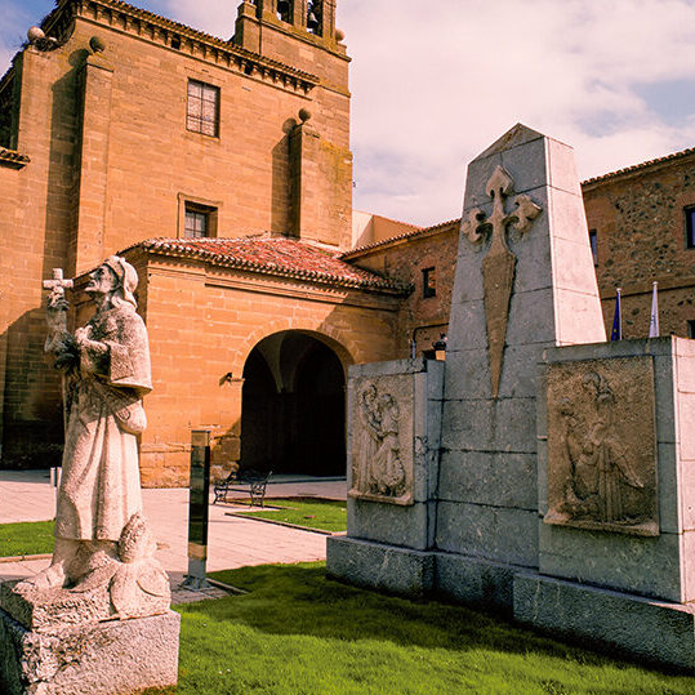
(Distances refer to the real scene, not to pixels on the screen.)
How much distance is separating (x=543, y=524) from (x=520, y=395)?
3.37 ft

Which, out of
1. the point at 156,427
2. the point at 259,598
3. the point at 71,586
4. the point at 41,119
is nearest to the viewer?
the point at 71,586

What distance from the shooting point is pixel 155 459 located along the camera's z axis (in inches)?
605

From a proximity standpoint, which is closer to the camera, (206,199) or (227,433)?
(227,433)

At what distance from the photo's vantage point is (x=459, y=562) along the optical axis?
5.31 metres

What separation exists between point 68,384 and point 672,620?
379 cm

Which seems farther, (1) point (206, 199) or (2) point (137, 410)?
(1) point (206, 199)

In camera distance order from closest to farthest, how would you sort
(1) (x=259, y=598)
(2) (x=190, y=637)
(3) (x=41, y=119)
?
(2) (x=190, y=637)
(1) (x=259, y=598)
(3) (x=41, y=119)

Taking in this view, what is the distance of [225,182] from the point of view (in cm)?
2323

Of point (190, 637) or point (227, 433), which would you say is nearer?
point (190, 637)

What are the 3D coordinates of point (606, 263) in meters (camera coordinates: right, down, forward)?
(6.23, -2.01, 15.95)

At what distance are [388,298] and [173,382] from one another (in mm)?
7562

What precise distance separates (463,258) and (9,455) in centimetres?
1694

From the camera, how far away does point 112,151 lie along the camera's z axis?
20799 mm

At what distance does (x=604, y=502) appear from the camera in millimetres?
4312

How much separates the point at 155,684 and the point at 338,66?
27286 millimetres

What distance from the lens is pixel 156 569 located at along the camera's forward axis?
3.75 m

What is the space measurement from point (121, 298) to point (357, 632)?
2.76m

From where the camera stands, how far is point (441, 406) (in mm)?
5832

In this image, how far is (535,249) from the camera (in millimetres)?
5296

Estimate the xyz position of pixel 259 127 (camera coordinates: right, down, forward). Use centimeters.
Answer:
(-320, -804, 2428)

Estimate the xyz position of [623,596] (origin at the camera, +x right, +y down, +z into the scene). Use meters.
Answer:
(1.72, 1.55, 4.13)

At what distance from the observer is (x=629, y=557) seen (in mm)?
4195
